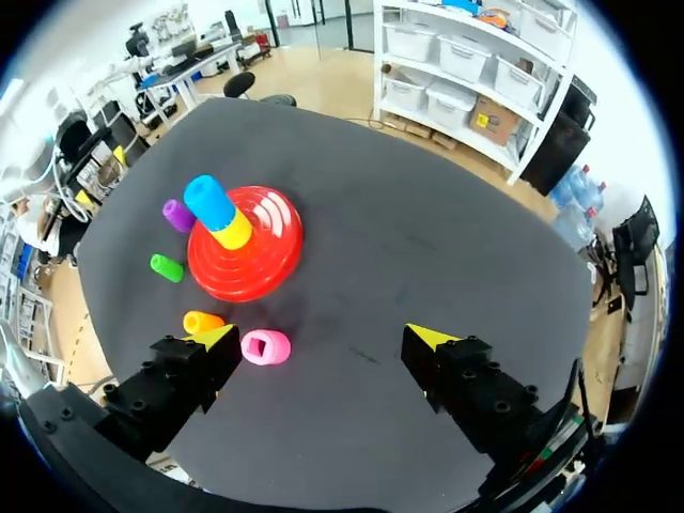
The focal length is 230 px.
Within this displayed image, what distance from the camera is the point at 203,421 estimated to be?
0.20m

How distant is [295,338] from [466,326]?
0.20 metres

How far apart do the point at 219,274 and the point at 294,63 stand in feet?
10.71

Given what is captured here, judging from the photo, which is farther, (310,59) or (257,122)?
(310,59)

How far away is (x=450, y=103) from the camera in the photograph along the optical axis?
0.99 meters

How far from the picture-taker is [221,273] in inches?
10.30

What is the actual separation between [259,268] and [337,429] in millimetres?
209

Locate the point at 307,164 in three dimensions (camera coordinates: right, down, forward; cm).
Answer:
(-3.6, -14.2, 35.5)

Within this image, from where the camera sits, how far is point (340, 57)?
224.5 centimetres

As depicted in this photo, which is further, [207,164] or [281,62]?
[281,62]

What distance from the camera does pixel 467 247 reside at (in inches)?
10.39

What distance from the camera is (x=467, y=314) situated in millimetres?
229

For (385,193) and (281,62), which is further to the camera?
(281,62)

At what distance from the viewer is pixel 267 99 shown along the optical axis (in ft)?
3.69

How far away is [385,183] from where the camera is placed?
322 millimetres

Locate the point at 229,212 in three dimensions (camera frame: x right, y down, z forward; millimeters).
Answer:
(-109, -41, 227)

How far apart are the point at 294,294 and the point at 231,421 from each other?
19.1cm

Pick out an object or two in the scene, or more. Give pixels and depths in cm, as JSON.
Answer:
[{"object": "pink cylinder", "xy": [265, 347], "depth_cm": 19.2}]
